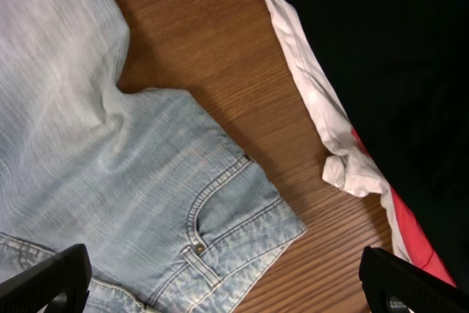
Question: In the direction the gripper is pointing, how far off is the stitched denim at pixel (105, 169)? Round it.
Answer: Roughly 19 cm.

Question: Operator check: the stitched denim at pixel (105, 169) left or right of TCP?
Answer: Left, judging by the image.

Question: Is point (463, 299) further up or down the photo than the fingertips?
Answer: Point (463, 299) is further down in the photo.

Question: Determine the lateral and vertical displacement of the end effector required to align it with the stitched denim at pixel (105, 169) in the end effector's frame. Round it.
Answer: You'd move 13 cm left and 6 cm down.

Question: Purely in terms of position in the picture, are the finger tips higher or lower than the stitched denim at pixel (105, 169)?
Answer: In the picture, the finger tips appear lower than the stitched denim at pixel (105, 169).

